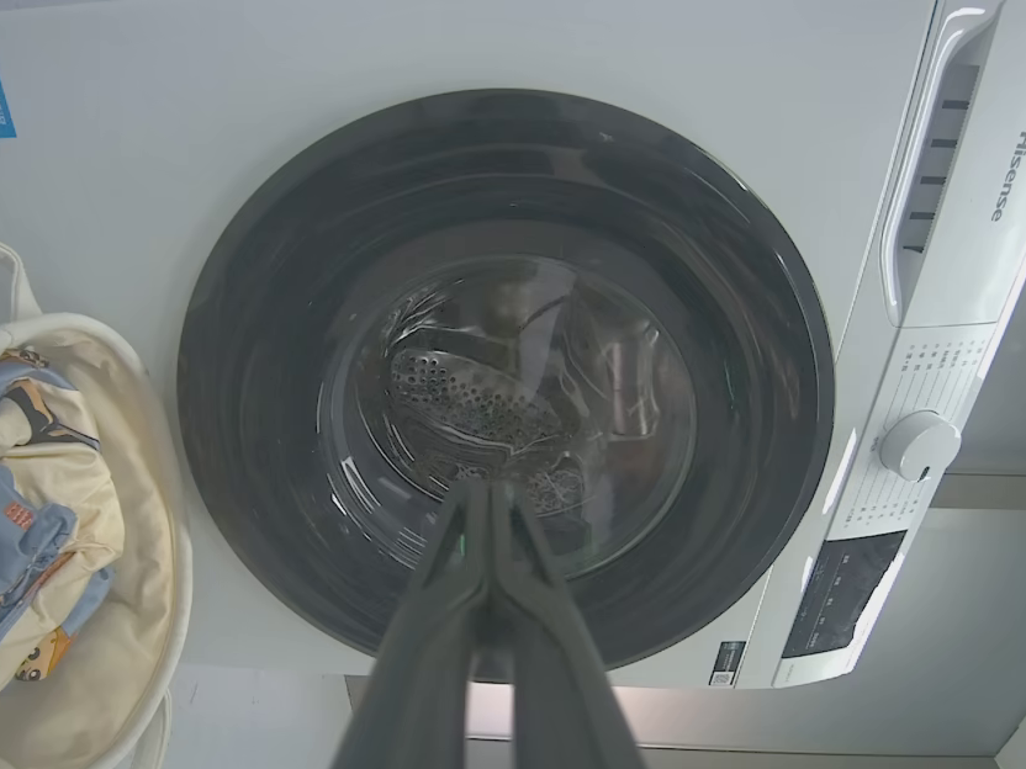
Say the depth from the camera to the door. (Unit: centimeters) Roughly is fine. 49
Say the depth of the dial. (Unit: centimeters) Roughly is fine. 49
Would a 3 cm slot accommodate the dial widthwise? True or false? False.
